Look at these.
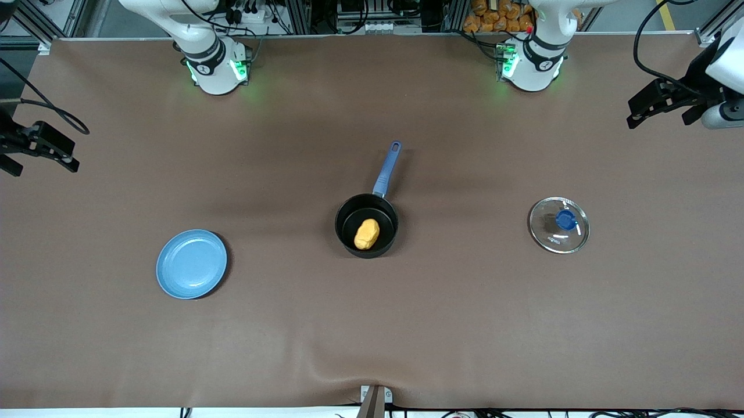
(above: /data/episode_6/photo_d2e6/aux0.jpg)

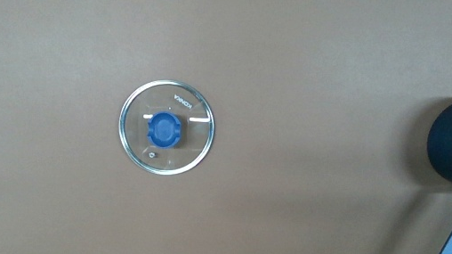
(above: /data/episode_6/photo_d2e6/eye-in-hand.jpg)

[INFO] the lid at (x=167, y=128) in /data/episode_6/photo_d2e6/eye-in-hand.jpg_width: 0.17 m
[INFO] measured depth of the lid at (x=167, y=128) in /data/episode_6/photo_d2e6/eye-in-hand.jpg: 0.58 m
